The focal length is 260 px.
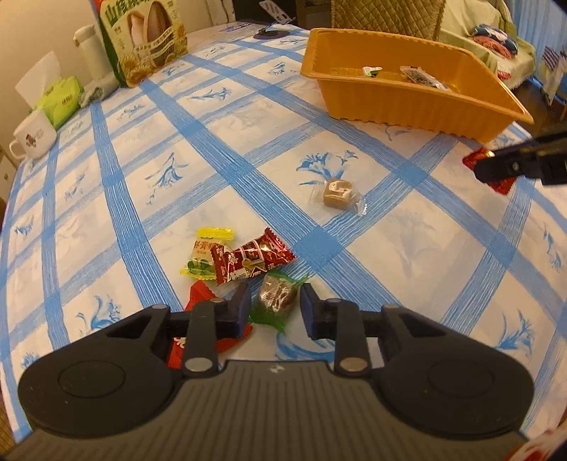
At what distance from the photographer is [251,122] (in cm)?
29.0

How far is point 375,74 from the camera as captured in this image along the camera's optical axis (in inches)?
11.63

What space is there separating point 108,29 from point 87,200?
0.351m

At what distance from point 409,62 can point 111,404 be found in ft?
1.567

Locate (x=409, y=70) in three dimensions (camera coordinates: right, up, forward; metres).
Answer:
(0.199, 0.232, 0.311)

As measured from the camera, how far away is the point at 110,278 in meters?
0.195

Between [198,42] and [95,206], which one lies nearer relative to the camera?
[95,206]

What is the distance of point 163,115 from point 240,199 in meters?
0.220

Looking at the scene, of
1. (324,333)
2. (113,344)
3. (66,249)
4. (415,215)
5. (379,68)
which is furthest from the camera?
(379,68)

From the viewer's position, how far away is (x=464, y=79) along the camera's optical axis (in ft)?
0.968

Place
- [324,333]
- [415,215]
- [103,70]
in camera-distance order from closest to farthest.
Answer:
[324,333], [415,215], [103,70]

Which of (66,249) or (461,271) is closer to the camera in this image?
(461,271)

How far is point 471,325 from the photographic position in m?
0.139

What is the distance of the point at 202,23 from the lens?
966 millimetres

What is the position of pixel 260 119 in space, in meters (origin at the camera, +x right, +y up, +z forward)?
(-0.019, 0.122, 0.292)

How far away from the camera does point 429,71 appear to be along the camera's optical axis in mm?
321

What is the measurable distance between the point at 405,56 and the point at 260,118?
26.2 centimetres

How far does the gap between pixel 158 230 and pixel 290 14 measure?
3.701 ft

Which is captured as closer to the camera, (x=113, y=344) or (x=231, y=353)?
(x=113, y=344)

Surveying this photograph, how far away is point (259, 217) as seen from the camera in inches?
8.34

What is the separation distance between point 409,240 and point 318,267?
0.244ft

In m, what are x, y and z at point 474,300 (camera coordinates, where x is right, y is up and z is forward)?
(0.145, -0.056, 0.149)

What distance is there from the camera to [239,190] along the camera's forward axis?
23.1cm
